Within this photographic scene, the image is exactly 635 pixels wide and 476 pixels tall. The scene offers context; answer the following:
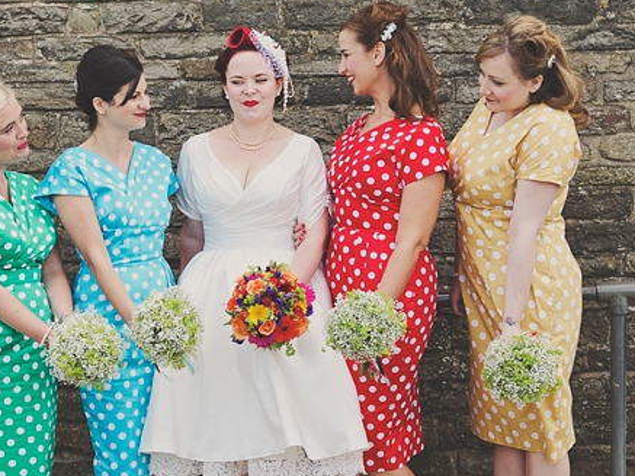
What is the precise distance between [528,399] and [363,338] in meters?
0.59

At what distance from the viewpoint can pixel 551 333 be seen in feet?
9.59

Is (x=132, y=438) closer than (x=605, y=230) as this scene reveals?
Yes

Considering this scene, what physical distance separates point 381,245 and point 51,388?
1.38 meters

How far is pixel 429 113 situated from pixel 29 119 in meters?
1.97

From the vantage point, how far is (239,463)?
2.96 metres

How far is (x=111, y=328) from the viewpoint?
8.91ft

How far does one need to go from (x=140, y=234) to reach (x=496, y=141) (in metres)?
1.41

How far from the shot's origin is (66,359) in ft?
8.53

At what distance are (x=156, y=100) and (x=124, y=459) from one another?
1.74 m

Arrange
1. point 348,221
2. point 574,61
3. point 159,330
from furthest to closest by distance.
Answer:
1. point 574,61
2. point 348,221
3. point 159,330

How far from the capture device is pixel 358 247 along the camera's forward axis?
3.03 m

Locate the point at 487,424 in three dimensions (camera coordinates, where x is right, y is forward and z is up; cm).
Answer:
(67, 308, -74)

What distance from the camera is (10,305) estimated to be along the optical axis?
276 cm

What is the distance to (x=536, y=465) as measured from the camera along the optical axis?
2989 mm

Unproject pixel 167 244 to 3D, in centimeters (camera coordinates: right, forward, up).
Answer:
(-75, 385, -3)

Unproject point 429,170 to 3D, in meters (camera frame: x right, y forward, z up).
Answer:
(0.42, 2.91, 0.25)

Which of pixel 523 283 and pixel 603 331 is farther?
pixel 603 331

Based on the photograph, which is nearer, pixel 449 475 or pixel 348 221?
pixel 348 221

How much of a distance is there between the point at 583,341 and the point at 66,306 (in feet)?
8.06

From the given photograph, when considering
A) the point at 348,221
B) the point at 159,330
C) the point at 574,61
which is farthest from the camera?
the point at 574,61

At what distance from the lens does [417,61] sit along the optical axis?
120 inches

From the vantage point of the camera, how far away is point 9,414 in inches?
111
